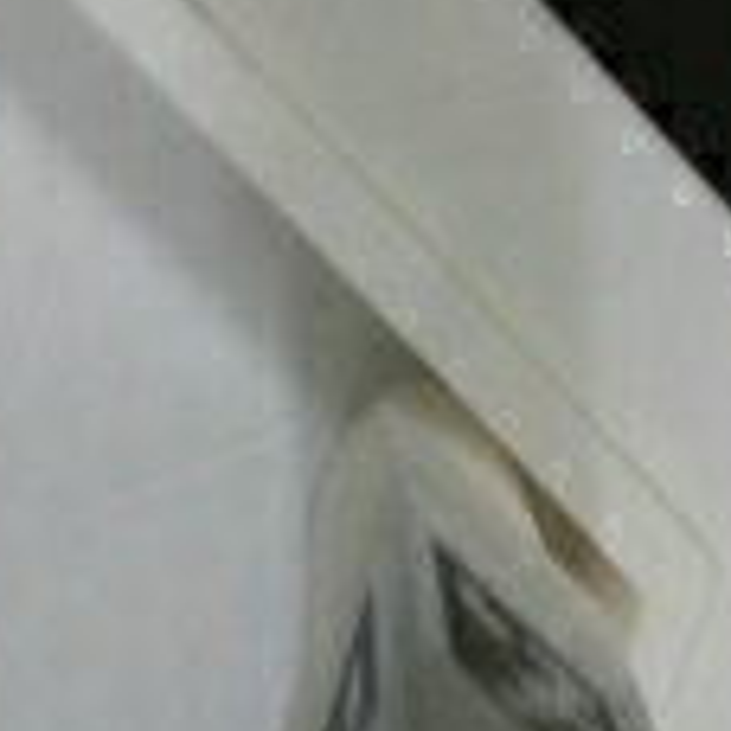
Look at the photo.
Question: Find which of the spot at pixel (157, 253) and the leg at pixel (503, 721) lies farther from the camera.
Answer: The spot at pixel (157, 253) lies farther out.

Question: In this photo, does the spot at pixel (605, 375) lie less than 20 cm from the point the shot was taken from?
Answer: yes

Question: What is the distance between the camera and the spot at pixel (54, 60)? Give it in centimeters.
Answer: The depth is 13.9 cm.

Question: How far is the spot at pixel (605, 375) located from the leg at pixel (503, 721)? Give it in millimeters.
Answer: Just about 47 mm.

